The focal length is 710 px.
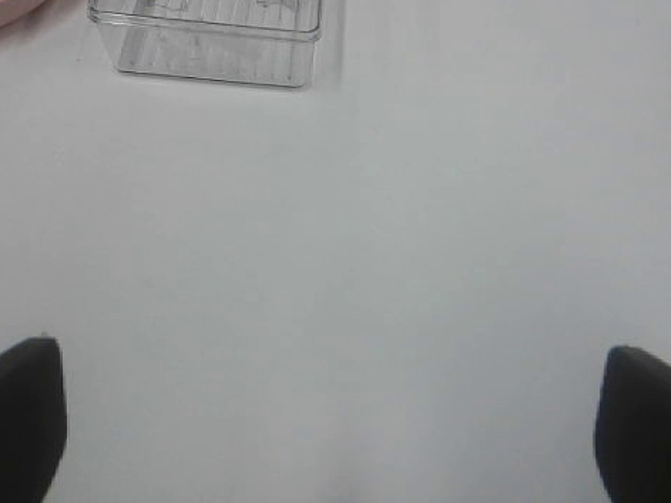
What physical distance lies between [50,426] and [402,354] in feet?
0.827

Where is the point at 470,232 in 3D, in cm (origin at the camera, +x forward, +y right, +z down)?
(39.4, 7.5, -1.0)

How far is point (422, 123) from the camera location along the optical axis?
1.423 ft

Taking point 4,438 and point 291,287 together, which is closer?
point 4,438

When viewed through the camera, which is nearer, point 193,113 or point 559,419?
point 559,419

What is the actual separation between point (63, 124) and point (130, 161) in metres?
0.048

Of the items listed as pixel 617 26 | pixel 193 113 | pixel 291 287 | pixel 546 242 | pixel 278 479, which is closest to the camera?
pixel 278 479

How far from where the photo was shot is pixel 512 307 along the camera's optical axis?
372 mm

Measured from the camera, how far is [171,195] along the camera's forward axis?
1.279 ft

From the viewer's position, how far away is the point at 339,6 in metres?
0.483

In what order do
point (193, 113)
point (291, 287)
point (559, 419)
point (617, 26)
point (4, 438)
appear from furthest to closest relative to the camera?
1. point (617, 26)
2. point (193, 113)
3. point (291, 287)
4. point (559, 419)
5. point (4, 438)

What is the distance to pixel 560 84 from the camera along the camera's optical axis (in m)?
0.462

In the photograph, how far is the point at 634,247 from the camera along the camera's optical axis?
39.9cm

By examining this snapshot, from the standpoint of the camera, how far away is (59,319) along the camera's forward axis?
347 millimetres

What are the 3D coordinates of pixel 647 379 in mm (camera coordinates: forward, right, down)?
(107, 46, 19)

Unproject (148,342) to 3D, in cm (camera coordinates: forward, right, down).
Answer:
(34.5, -8.9, 4.3)

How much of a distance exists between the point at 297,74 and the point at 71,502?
26.0 cm

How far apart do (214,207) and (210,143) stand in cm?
4.5

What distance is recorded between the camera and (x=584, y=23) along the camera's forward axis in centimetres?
49.6

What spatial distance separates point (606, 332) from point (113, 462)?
0.245 metres

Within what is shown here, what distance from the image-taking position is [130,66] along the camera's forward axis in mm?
429

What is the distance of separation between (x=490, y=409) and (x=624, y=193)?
0.538 feet
